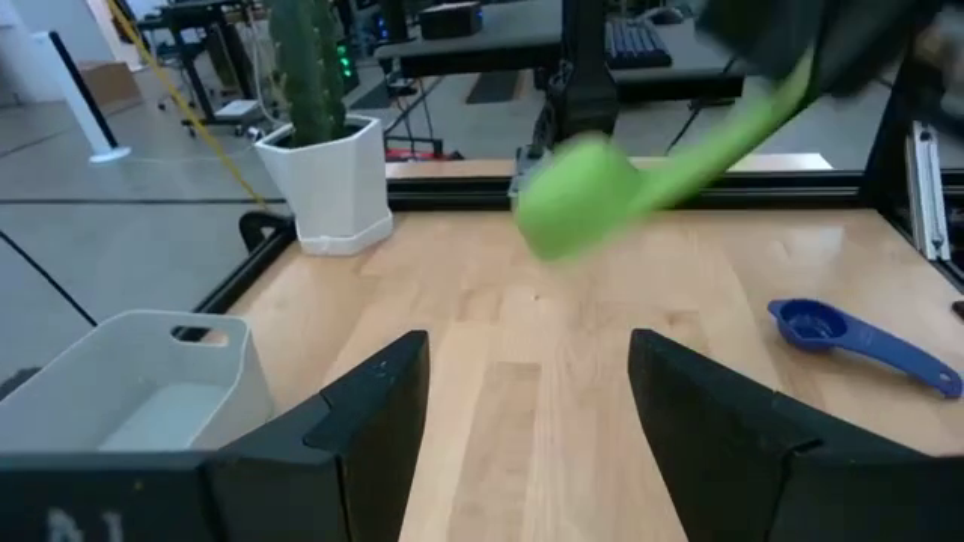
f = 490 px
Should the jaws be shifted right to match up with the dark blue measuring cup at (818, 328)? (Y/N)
Y.
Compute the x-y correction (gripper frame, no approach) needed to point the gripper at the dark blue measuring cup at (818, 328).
262 millimeters right, 121 millimeters down.
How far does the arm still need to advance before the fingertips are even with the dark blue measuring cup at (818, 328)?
263 millimeters.
